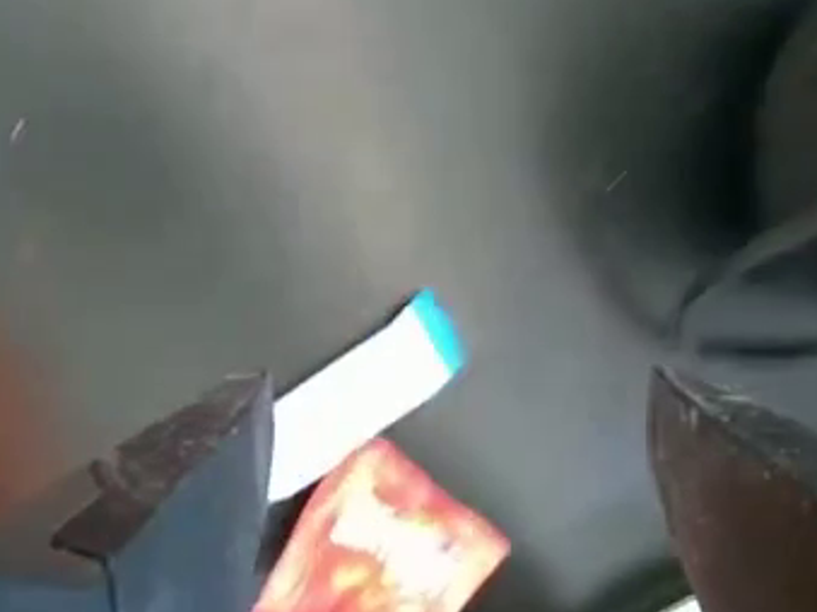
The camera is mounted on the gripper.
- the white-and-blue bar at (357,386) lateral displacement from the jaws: 2 cm to the left
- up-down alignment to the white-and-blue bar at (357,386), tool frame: 8 cm down
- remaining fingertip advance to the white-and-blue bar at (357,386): 15 cm
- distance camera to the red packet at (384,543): 30 cm
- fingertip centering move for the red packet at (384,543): 1 cm to the left; 14 cm down
